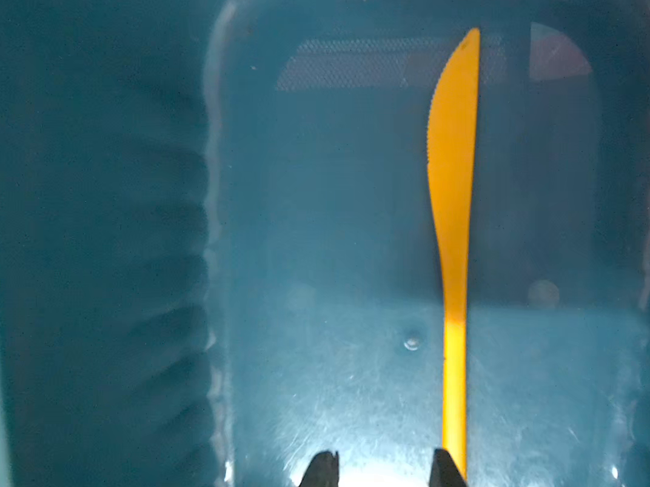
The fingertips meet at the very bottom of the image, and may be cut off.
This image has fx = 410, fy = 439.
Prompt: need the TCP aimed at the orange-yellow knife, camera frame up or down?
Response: up

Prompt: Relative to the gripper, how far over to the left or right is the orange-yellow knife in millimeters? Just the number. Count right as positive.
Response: +23

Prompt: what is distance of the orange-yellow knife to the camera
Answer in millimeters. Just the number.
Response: 120

